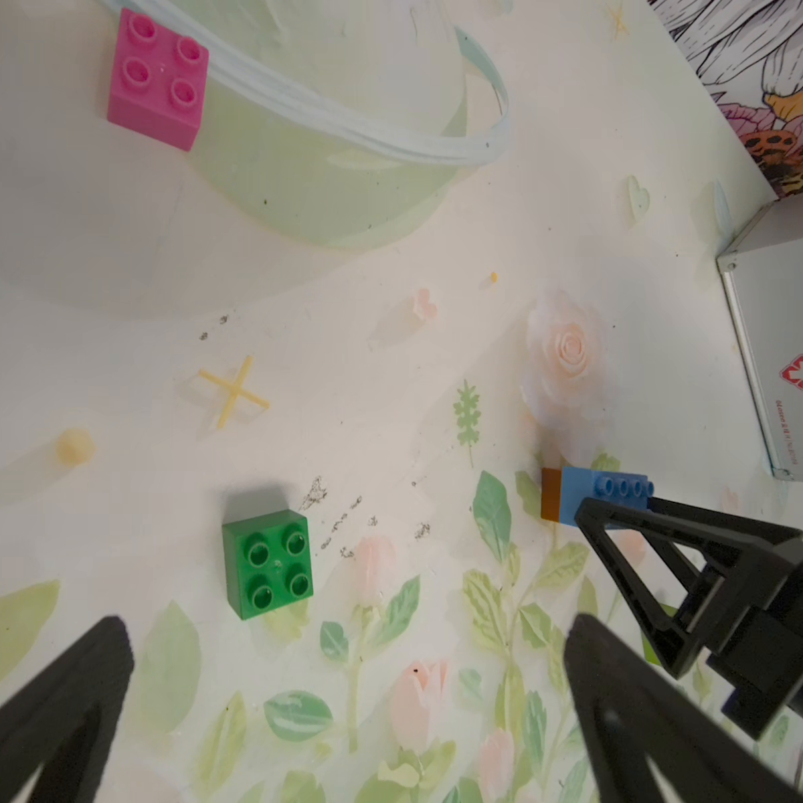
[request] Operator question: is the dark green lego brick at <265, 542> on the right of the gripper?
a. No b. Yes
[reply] a.
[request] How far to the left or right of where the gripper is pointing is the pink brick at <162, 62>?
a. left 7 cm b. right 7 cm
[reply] a.
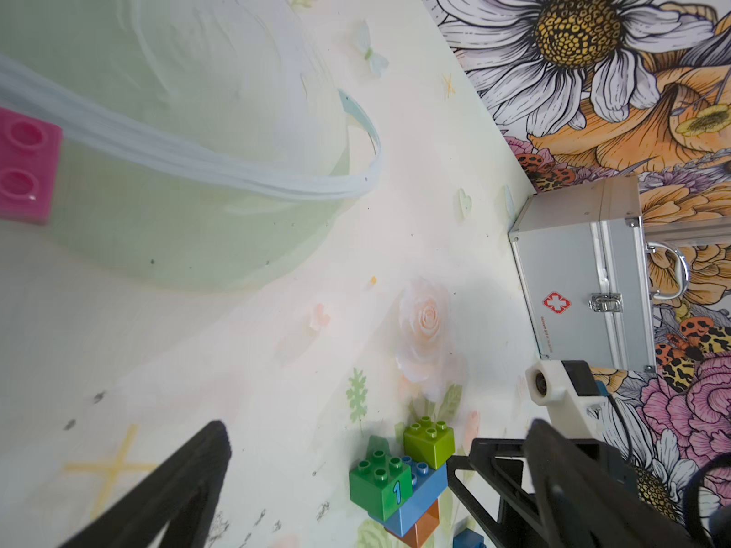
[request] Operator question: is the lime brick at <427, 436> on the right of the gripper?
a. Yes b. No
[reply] a.
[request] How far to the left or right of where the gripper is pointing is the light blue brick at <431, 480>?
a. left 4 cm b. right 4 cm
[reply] b.
